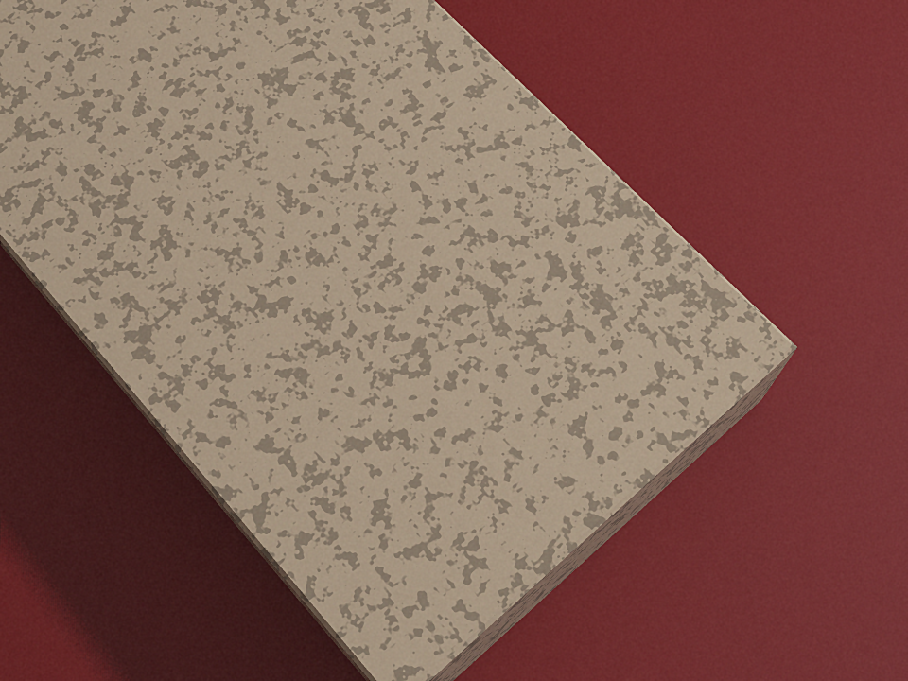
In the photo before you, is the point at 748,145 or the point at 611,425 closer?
the point at 611,425

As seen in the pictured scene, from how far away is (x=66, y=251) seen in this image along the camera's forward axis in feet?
0.82

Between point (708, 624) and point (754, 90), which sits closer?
point (708, 624)

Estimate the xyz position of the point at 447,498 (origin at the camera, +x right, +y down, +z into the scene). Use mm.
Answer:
(-1, 28, 233)

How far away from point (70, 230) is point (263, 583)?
79 millimetres

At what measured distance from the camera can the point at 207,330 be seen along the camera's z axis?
0.804ft

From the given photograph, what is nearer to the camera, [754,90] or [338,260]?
[338,260]

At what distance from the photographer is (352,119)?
0.26 meters

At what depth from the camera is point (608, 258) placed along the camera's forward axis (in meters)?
0.25

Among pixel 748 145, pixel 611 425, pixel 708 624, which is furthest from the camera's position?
pixel 748 145

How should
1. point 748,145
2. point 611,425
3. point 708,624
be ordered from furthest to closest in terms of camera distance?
point 748,145 → point 708,624 → point 611,425

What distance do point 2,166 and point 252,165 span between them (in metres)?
0.05

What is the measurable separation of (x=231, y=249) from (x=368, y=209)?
27 millimetres

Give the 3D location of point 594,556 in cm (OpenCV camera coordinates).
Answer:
(2.8, 4.3, 26.3)

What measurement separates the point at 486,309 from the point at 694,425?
1.72 inches

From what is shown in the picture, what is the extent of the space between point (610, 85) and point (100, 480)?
14.2 cm

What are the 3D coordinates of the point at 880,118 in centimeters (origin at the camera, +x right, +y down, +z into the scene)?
(9.6, -5.0, 29.7)

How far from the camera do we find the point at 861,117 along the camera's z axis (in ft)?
0.98

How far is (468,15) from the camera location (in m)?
0.31

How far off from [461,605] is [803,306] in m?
0.11

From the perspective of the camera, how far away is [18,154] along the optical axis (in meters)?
0.26

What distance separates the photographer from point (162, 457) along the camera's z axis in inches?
10.67

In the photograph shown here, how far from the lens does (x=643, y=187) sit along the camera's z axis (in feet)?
0.96
